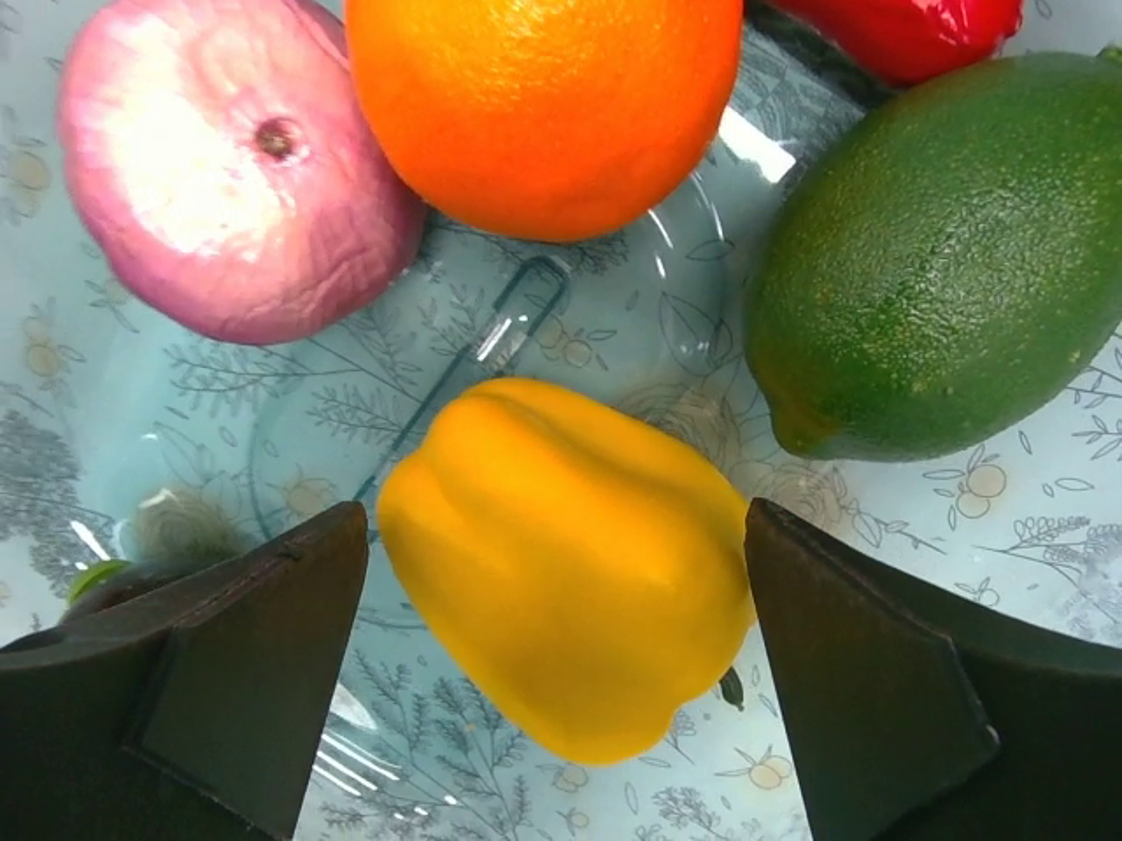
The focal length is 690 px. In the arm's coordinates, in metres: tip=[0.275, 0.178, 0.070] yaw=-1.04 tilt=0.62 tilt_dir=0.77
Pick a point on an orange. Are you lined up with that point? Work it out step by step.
Orange: at (535, 118)
Spot straight below the gripper: (555, 516)
Gap right in the image ≈ 0.000 m
Gap up in the image ≈ 0.078 m
Image right, in the arm's axes = (cos(yaw), sin(yaw)) = (cos(-1.04), sin(-1.04)) = (0.506, -0.862)
Image up, in the arm's axes = (-sin(yaw), cos(yaw)) = (0.862, 0.506)
Move = gap right × image right + gap up × image up = 0.000 × (0.506, -0.862) + 0.078 × (0.862, 0.506) = (0.067, 0.039) m
New position = tip + move = (0.275, 0.178) + (0.067, 0.039) = (0.342, 0.217) m
Distance to move = √(0.067² + 0.039²) = 0.078 m
Lined up (within 0.02 m)? 0.078 ≥ 0.02, so no
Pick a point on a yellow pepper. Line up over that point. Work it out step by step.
Yellow pepper: at (563, 542)
Spot straight below the gripper: (555, 516)
Gap right in the image ≈ 0.004 m
Gap up in the image ≈ 0.000 m
Image right, in the arm's axes = (cos(yaw), sin(yaw)) = (cos(-1.04), sin(-1.04)) = (0.506, -0.862)
Image up, in the arm's axes = (-sin(yaw), cos(yaw)) = (0.862, 0.506)
Move = gap right × image right + gap up × image up = 0.004 × (0.506, -0.862) + 0.000 × (0.862, 0.506) = (0.002, -0.003) m
New position = tip + move = (0.275, 0.178) + (0.002, -0.003) = (0.277, 0.175) m
Distance to move = √(0.002² + (-0.003)²) = 0.004 m
Lined up already (within 0.02 m)? 0.004 < 0.02, so yes
